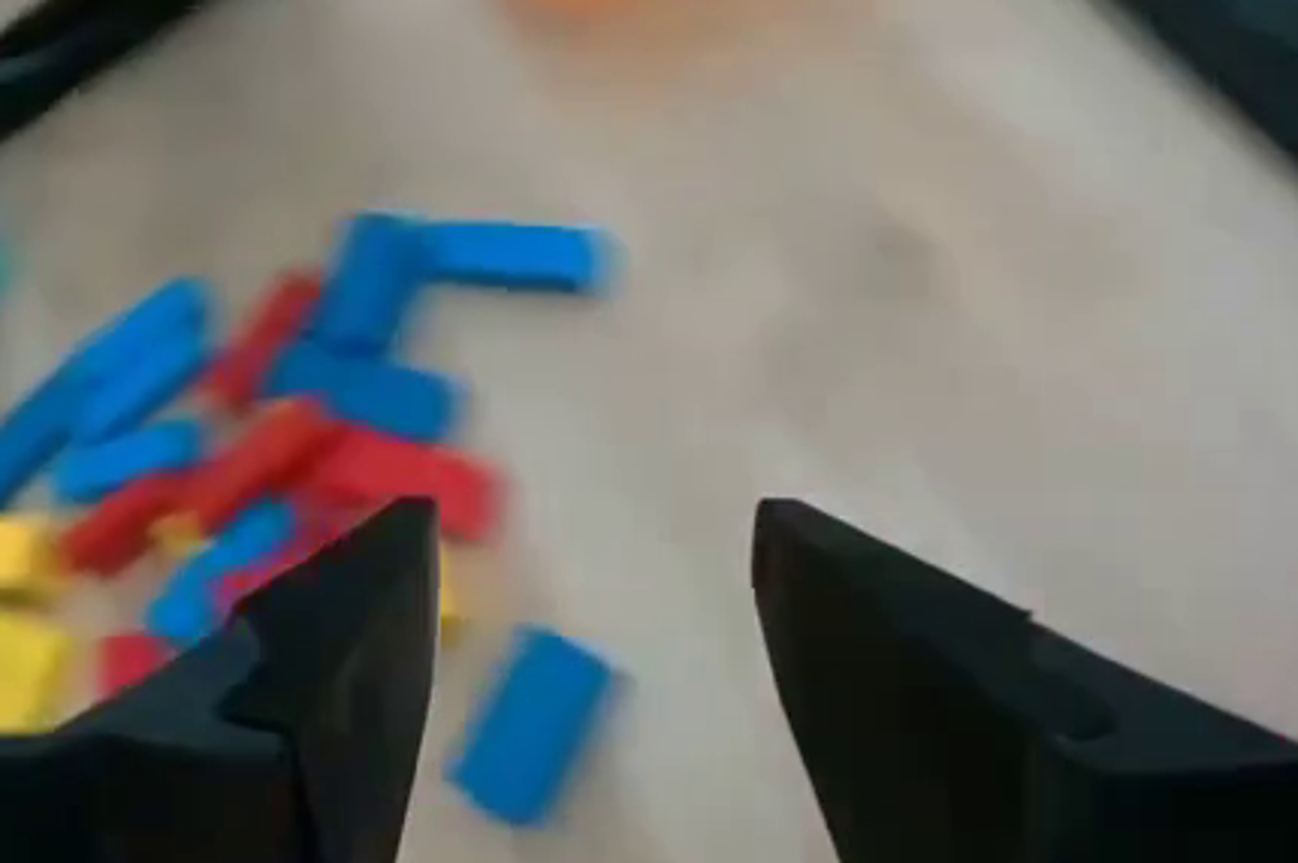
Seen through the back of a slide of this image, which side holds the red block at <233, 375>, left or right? right
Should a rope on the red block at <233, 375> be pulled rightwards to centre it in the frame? yes
